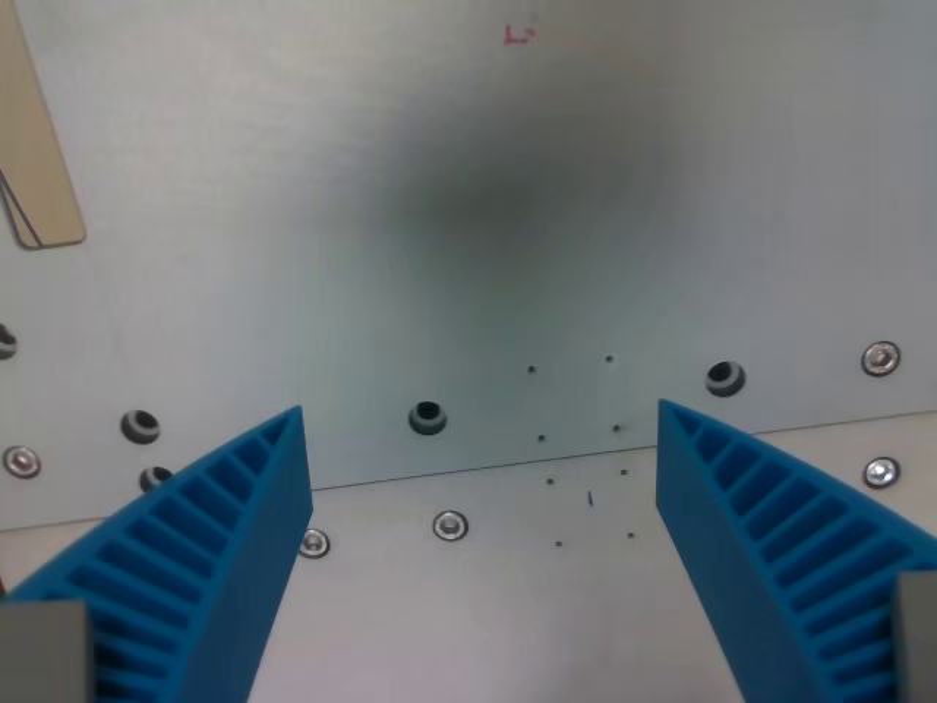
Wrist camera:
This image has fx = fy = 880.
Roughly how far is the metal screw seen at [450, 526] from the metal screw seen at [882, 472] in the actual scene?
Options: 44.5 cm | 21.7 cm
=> 21.7 cm
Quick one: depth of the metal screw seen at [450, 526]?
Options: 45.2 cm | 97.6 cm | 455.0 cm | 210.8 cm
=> 45.2 cm
